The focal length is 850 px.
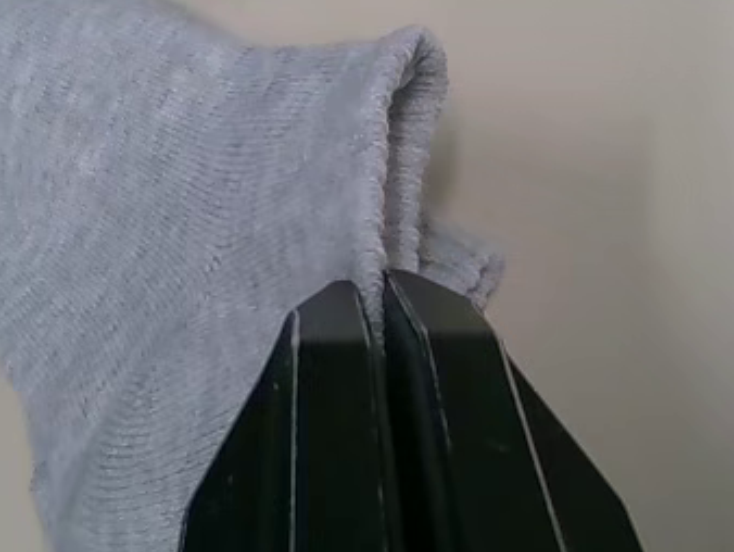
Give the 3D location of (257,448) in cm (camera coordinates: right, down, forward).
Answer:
(-0.9, 1.4, 6.8)

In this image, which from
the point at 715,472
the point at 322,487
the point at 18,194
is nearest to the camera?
the point at 322,487

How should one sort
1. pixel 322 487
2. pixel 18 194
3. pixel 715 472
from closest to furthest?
1. pixel 322 487
2. pixel 715 472
3. pixel 18 194

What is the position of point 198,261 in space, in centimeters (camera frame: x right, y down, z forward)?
(-2.8, -0.2, 13.9)

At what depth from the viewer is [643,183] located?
0.129m

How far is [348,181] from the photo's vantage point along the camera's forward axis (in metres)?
0.112

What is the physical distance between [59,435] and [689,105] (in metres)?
0.116

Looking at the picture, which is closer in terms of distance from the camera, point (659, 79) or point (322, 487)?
point (322, 487)

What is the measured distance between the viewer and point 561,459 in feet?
0.224

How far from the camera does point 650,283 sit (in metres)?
0.124

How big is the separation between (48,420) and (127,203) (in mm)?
41

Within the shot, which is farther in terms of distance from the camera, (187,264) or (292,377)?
(187,264)

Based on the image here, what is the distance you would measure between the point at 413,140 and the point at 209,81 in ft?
0.182

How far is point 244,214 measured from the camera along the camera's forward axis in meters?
0.134

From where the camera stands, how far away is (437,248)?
12.8cm

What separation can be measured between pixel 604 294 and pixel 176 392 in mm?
65

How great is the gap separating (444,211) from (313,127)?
24mm

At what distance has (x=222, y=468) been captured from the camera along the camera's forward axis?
0.225 ft

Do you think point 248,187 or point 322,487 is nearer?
point 322,487

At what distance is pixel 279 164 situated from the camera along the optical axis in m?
0.130

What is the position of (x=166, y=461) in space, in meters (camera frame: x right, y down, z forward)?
(-0.029, 0.027, 0.125)

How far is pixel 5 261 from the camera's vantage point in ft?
0.558
